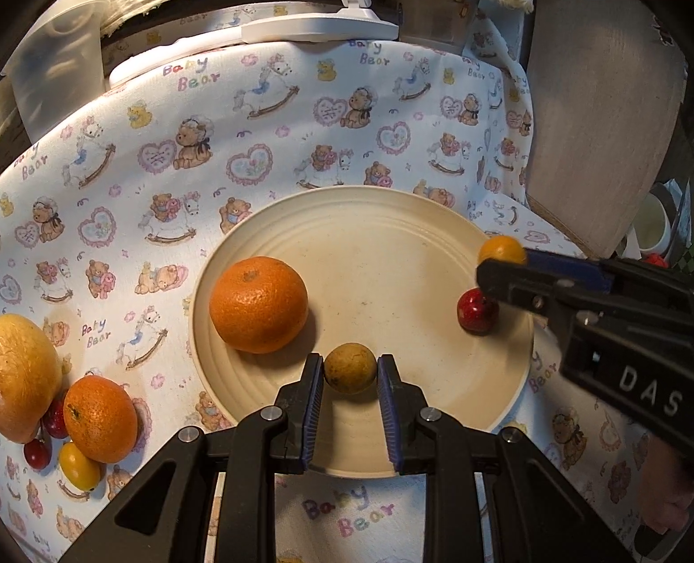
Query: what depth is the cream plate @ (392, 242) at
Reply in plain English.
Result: Close to 0.193 m.
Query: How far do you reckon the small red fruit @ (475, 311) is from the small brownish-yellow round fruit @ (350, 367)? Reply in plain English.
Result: My estimate is 0.078 m.
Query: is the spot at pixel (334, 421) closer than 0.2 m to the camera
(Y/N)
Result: Y.
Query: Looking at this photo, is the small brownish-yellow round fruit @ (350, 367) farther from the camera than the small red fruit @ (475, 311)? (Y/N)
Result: N.
